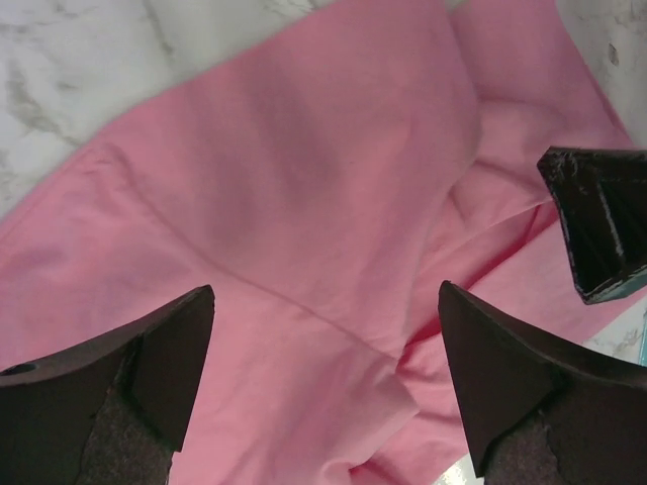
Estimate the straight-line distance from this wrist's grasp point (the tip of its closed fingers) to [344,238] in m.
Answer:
0.09

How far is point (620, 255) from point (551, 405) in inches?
4.39

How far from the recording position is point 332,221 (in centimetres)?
22.8

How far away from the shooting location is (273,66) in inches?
7.90

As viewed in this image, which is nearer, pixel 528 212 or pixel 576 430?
pixel 576 430

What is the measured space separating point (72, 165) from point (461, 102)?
0.21 meters

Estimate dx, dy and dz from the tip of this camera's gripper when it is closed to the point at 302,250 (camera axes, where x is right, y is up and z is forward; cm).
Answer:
(-1.4, 1.5, 8.0)

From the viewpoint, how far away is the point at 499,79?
0.22 metres

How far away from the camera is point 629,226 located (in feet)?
0.50

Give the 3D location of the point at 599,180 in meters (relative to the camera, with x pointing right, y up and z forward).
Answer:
(0.115, 0.027, 0.166)

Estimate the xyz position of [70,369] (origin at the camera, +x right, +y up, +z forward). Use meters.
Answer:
(-0.048, -0.023, 0.073)

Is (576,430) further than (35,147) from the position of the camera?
No

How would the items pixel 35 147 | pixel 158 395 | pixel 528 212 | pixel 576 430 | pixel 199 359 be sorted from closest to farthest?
pixel 576 430, pixel 158 395, pixel 199 359, pixel 35 147, pixel 528 212

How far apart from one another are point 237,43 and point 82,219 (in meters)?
0.12

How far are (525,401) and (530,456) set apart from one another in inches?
0.42

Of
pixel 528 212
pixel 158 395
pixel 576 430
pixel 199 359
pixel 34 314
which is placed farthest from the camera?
pixel 528 212

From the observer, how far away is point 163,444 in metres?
0.10

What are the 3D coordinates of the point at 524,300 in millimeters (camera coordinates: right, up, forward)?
(130, -38, 262)

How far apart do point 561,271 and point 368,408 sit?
0.15 meters

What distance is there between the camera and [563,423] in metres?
0.07

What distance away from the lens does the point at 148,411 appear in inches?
3.73

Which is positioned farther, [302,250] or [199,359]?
[302,250]

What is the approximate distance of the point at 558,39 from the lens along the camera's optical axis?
21.9 cm

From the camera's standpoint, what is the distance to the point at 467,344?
0.389ft

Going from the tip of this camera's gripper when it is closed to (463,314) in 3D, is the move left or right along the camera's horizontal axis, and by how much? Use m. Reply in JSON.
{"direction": "right", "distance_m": 0.043}

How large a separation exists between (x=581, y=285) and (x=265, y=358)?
0.573 feet

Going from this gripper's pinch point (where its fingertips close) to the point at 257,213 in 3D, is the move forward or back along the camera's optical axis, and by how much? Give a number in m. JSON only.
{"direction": "forward", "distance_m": 0.071}
